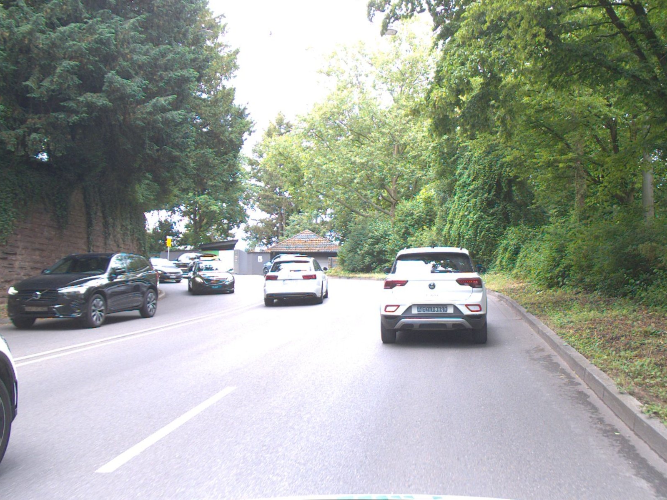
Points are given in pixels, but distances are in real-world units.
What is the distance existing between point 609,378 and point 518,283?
17089mm

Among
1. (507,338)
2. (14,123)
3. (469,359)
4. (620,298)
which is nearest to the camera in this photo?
(469,359)

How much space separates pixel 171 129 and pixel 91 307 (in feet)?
25.2

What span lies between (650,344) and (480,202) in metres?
21.3

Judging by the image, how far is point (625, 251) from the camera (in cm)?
1482

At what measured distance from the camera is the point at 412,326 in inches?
406

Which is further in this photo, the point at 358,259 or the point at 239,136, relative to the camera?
the point at 358,259

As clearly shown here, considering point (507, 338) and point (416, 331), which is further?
point (507, 338)

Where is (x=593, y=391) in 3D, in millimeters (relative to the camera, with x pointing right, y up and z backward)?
(2825, -1466, -7257)

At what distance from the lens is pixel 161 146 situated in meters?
21.1

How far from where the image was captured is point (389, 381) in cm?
798

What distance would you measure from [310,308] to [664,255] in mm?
9788

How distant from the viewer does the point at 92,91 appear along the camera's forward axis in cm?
1938

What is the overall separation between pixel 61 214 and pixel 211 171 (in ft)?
26.0

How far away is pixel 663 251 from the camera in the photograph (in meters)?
13.1

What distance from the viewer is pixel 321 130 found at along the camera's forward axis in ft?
140

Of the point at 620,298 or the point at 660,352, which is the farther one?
the point at 620,298

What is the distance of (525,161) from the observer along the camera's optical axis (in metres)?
25.5

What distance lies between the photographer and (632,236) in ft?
47.6

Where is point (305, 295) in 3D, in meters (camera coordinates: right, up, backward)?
(-0.82, -1.30, -20.20)

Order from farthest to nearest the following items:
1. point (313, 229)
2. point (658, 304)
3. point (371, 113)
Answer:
point (313, 229)
point (371, 113)
point (658, 304)

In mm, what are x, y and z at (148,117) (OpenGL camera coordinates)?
(-4804, 3286, -17651)

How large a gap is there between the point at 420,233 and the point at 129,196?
53.1 ft
